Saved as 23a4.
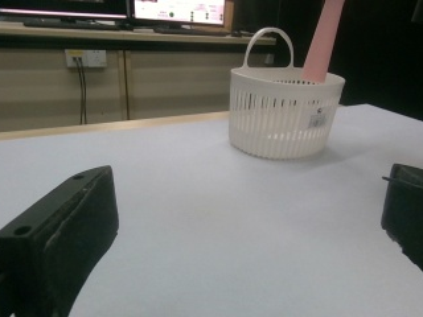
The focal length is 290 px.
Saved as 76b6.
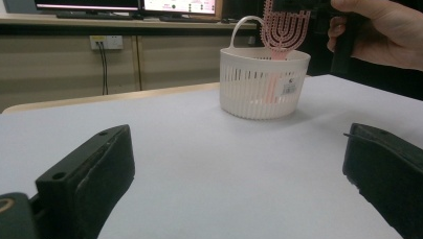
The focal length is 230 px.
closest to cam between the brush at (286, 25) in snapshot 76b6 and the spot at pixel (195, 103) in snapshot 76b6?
The brush at (286, 25) in snapshot 76b6
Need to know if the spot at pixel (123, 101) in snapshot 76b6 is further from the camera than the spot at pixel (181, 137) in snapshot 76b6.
Yes
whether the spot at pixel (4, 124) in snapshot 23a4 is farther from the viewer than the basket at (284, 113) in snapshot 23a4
Yes
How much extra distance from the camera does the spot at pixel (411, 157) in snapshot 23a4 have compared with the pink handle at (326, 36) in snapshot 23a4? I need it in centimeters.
7.6 cm
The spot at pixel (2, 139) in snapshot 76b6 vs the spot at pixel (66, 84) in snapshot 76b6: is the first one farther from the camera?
No
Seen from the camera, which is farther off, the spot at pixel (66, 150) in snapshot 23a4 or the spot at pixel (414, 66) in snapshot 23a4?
The spot at pixel (414, 66) in snapshot 23a4
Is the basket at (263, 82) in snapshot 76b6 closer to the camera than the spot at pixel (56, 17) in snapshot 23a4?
Yes
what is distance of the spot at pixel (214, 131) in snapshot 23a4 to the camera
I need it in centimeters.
44.7 cm
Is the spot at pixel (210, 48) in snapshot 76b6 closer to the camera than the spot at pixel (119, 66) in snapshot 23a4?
No
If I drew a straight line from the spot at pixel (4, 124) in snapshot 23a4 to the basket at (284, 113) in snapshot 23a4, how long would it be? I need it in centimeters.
137.2 cm
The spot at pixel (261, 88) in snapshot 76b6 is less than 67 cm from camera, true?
Yes
